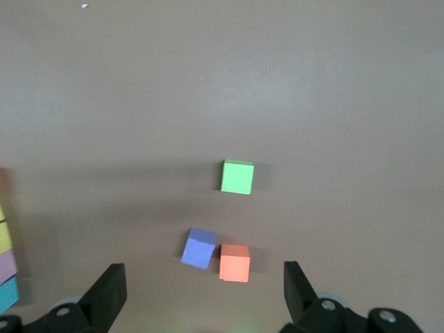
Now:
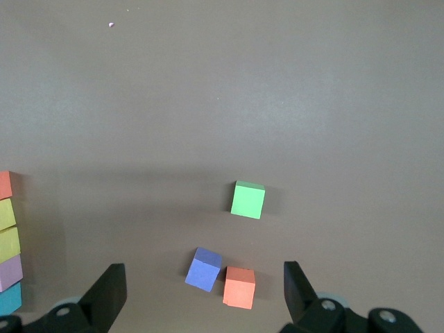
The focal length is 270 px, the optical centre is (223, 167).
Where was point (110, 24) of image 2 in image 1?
[84, 6]
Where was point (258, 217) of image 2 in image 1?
[248, 193]
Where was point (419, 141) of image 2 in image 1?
[398, 109]
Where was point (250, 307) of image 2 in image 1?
[246, 280]
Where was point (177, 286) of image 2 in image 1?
[174, 266]
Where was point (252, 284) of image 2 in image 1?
[247, 259]
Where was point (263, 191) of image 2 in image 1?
[251, 167]
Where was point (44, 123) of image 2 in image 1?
[24, 113]
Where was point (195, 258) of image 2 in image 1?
[190, 237]
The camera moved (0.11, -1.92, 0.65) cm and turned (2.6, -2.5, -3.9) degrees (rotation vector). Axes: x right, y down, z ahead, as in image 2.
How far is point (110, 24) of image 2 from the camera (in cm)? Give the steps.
In image 1: (84, 6)
Lens distortion: small
Corrected for the turn = (84, 6) rotated by (-2.6, 2.5, 3.9) degrees = (112, 17)
Disparity in y = 17 - 24 = -7 px, too small to triangulate
Depth: about 55.5 cm
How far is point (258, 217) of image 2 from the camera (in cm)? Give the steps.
In image 1: (248, 193)
Lens distortion: small
Corrected for the turn = (248, 193) rotated by (-2.6, 2.5, 3.9) degrees = (258, 208)
Disparity in y = 208 - 217 = -9 px, too small to triangulate
Depth: about 54.0 cm
